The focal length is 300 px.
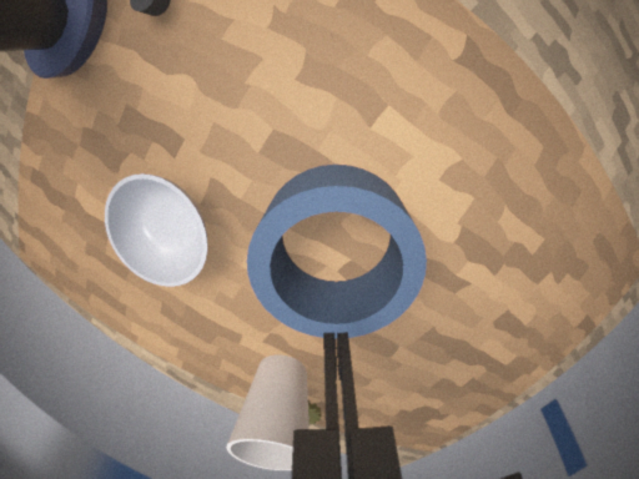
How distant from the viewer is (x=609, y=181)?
17.5cm

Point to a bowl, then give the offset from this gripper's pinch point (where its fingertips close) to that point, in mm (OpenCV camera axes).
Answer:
(156, 230), offset (-134, -54, 73)

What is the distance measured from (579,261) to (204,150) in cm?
33.3

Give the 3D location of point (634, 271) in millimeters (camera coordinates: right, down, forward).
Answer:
(366, 37, 213)

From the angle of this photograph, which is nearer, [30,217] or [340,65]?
[340,65]

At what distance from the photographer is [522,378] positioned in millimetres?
289

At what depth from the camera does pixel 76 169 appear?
194mm

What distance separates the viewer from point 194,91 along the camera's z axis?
0.554 ft

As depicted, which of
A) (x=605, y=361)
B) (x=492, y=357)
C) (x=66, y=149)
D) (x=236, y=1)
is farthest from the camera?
(x=605, y=361)

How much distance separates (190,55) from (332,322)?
0.643 ft

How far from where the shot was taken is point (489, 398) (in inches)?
12.05

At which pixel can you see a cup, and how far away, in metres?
[271, 414], 0.205 metres

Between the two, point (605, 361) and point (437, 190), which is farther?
point (605, 361)

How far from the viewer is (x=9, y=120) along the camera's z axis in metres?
0.17

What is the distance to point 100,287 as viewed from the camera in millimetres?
251

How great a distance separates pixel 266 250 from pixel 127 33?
0.18 m

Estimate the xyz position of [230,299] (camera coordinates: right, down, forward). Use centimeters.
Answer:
(-7.5, 5.1, 24.4)

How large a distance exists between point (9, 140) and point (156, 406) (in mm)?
1961

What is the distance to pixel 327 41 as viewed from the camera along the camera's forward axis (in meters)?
0.15
